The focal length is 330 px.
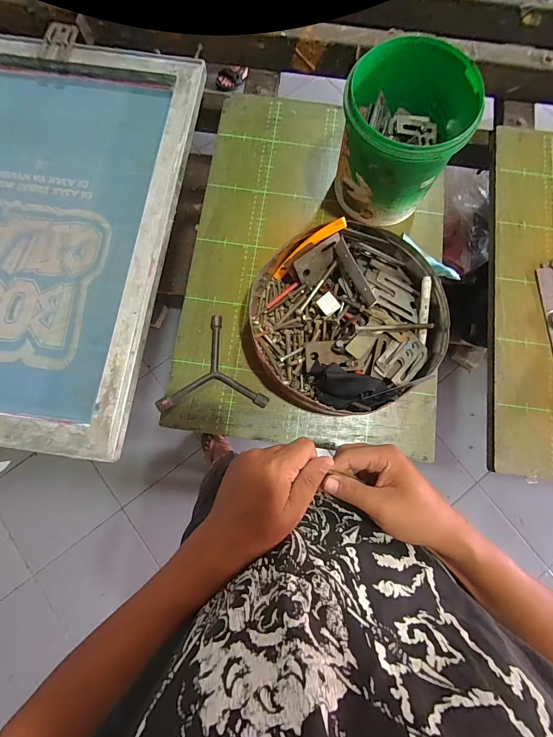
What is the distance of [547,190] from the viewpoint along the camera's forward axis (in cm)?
55.4

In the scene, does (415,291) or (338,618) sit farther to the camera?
(415,291)

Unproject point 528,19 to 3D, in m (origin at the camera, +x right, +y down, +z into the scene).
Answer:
(0.455, -0.631, 0.590)

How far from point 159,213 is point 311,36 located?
0.409m

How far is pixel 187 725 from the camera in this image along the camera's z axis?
6.74 inches

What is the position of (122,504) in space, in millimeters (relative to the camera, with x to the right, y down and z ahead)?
(-605, 535, 1283)

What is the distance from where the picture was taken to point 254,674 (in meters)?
0.190

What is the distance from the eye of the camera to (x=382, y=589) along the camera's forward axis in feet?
0.818

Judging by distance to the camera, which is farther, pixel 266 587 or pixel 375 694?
pixel 266 587

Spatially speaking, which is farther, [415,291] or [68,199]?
[68,199]

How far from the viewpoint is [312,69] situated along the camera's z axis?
1.966 feet

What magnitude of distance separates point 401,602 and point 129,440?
122.8 centimetres

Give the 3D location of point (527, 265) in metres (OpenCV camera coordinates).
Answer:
(0.408, -0.167, 0.531)

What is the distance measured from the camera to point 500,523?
4.183ft

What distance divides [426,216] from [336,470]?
0.456 meters

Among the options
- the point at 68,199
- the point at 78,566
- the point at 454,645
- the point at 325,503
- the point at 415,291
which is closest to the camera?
the point at 454,645

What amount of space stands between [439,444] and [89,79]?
5.030 ft

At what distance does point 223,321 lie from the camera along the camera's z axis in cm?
50.5

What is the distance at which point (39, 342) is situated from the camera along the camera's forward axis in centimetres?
48.5

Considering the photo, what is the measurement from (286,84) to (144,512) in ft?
6.659

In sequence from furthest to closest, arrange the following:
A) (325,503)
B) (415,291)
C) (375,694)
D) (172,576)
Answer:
(415,291)
(325,503)
(172,576)
(375,694)

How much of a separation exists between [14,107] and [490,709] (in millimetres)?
926

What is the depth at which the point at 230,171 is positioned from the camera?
0.551 meters
